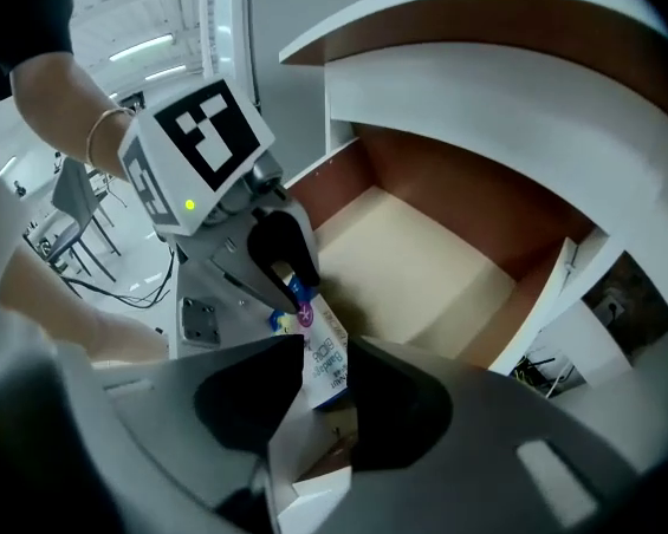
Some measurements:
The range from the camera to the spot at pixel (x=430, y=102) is 9.8 centimetres.
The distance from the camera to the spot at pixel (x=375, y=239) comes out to 26.6 centimetres.
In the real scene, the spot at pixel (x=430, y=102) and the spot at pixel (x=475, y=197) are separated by 10.8 centimetres, point to point.
